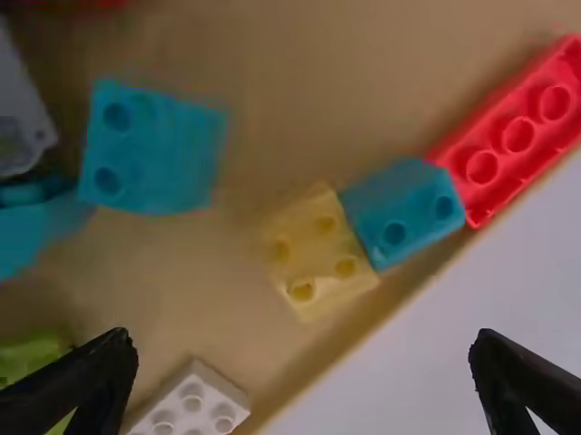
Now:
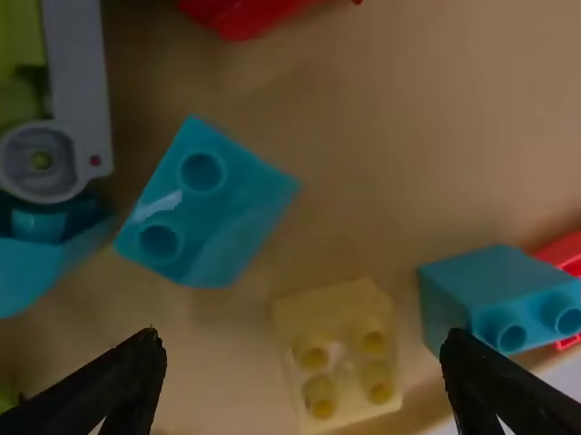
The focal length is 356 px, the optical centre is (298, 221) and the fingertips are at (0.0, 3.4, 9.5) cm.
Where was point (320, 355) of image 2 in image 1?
[283, 247]
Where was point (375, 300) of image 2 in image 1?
[320, 192]
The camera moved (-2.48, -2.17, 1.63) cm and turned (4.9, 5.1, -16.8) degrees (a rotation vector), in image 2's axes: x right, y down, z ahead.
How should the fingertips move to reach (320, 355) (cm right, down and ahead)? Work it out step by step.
In image 1: (283, 247)
Lens distortion: small
With the camera's turn undone = (283, 247) rotated by (-4.9, -5.1, 16.8) degrees = (240, 268)
Shift in y = 268 - 355 = -87 px
Pixels from centre = 268 - 221 = 47 px
Depth = (focal length × move down - pixels from centre × move ahead) / shift = (356 × (-2.17) - 47 × 1.63) / (-87) = (-772.52 - 76.61) / (-87) = -849.13 / (-87) = 9.8 cm
Right of the camera = (x - centre x) × depth / focal length = (320 - 298) × 9.8 / 356 = 0.6 cm
Down from the camera = (y - centre y) × depth / focal length = (355 - 221) × 9.8 / 356 = 3.7 cm
From the fingertips = (right, down, depth) - fingertips = (0.6, 3.7, 9.8) - (0.0, 3.4, 9.5) = (0.6, 0.3, 0.3) cm
Between the fingers? yes
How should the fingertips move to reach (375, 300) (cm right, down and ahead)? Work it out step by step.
In image 1: (320, 192)
Lens distortion: small
With the camera's turn undone = (320, 192) rotated by (-4.9, -5.1, 16.8) degrees = (292, 225)
Shift in x = 292 - 375 = -83 px
Pixels from centre = 292 - 298 = -6 px
Depth = (focal length × move right - pixels from centre × move ahead) / shift = (356 × (-2.48) - (-6) × 1.63) / (-83) = (-882.88 - (-9.78)) / (-83) = -873.1 / (-83) = 10.5 cm
Right of the camera = (x - centre x) × depth / focal length = (375 - 298) × 10.5 / 356 = 2.3 cm
Down from the camera = (y - centre y) × depth / focal length = (300 - 221) × 10.5 / 356 = 2.3 cm
From the fingertips = (right, down, depth) - fingertips = (2.3, 2.3, 10.5) - (0.0, 3.4, 9.5) = (2.3, -1.1, 1.0) cm
Between the fingers? maybe
